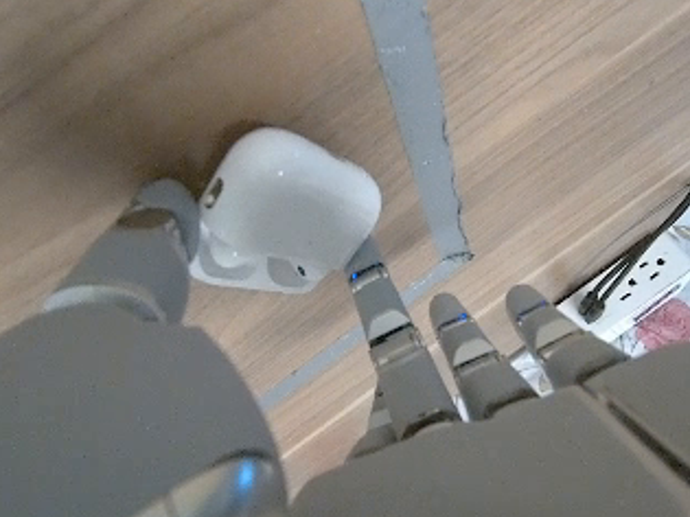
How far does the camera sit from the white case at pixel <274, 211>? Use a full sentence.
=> Seen from the camera, the white case at pixel <274, 211> lies at a depth of 131 mm.
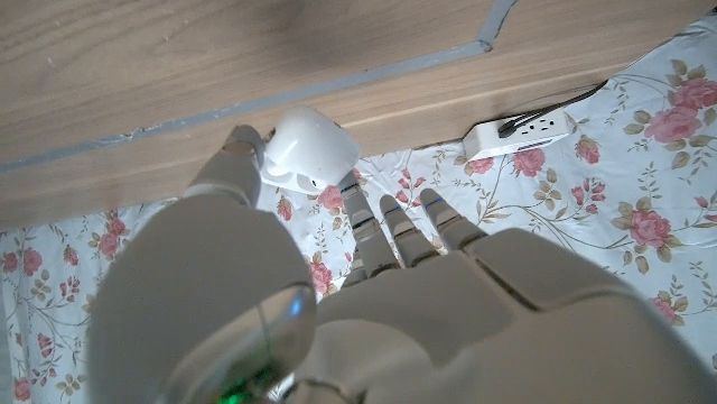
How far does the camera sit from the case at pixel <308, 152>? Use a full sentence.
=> Seen from the camera, the case at pixel <308, 152> lies at a depth of 123 mm.
